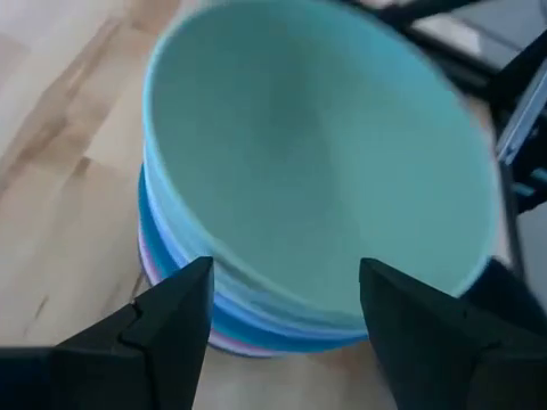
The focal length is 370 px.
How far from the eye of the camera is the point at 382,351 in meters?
0.09

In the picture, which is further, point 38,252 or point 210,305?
point 38,252

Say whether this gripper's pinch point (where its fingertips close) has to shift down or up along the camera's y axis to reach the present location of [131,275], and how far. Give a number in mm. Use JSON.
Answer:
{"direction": "down", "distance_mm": 33}

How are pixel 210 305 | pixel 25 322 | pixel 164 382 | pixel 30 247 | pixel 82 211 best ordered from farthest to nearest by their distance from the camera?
pixel 82 211
pixel 30 247
pixel 25 322
pixel 210 305
pixel 164 382

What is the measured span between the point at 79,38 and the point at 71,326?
11.20 inches

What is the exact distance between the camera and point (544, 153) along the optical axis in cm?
60.7

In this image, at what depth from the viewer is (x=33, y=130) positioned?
0.987 feet

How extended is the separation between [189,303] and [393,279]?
48 millimetres

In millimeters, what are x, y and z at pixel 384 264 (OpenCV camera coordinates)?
(30, 16, 101)

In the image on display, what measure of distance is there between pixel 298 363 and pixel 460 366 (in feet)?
0.80

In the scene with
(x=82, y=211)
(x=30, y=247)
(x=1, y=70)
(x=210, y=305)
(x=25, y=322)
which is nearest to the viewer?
(x=210, y=305)

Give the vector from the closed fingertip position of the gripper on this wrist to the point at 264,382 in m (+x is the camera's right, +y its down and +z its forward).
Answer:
(-0.011, 0.112, 0.163)

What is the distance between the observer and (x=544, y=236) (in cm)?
171.9

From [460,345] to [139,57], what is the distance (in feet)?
1.31

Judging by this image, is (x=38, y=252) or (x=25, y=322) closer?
(x=25, y=322)

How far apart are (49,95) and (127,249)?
16.5 cm

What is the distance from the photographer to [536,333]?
0.30m

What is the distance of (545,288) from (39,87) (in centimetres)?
187.6

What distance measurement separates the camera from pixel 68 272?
260 mm

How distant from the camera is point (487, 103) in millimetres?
560

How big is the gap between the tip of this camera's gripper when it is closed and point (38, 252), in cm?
23.2

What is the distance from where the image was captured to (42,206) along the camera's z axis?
0.902ft

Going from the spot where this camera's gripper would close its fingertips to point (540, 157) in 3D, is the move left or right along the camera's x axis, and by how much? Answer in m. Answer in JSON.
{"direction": "right", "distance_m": 0.425}

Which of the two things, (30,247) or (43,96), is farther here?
(43,96)

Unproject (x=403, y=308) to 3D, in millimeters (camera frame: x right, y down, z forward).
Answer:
(28, 23, 82)

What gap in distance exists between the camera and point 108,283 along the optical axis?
0.27m

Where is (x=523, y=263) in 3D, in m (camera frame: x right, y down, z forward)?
(0.278, 0.065, 0.422)
